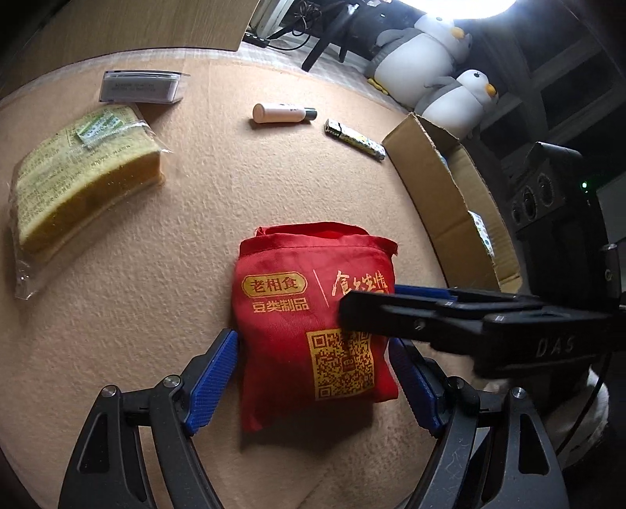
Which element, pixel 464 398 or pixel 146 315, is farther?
pixel 146 315

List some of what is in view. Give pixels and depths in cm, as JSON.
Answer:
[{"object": "tan mat", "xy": [157, 274], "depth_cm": 11.9}, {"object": "red pouch", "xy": [313, 325], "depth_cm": 11.4}, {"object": "open box", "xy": [442, 196], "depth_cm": 23.7}]

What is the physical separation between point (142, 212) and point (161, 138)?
71 mm

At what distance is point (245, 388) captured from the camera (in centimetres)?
11.2

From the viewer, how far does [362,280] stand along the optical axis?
0.13m

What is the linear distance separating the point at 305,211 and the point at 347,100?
248 mm

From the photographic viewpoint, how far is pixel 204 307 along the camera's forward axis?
0.418 ft

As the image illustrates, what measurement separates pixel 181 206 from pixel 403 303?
14.4 centimetres

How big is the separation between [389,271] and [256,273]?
81 millimetres

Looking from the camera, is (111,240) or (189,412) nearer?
(189,412)

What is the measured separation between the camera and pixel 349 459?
5.21 inches

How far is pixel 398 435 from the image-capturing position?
0.16 meters

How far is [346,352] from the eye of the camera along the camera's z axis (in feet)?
0.38

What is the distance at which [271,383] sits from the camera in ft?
0.36

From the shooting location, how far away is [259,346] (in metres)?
0.11

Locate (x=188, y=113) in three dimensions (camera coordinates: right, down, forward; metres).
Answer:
(-0.113, -0.138, 0.162)

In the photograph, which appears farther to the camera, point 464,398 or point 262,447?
point 262,447

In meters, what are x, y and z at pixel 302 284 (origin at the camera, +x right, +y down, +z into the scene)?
(-0.006, 0.009, 0.122)
